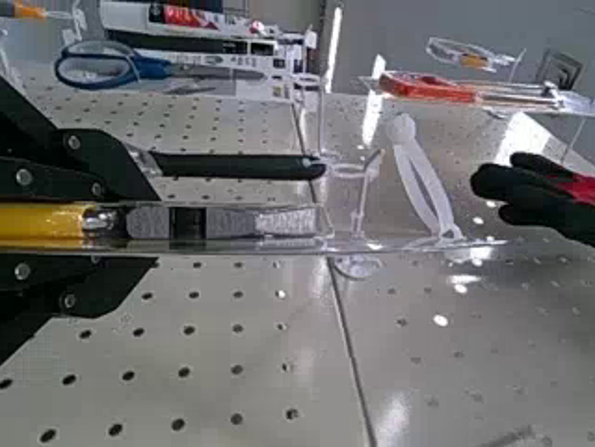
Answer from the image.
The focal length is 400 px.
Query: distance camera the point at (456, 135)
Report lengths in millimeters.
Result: 538 mm
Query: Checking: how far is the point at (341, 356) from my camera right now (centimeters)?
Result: 24.4 cm
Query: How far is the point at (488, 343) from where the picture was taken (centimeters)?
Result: 26.1 cm
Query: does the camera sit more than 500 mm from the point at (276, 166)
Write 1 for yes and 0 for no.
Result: 0
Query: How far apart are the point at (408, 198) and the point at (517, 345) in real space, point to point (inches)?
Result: 7.0 in
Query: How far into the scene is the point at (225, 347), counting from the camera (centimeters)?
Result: 24.4 cm
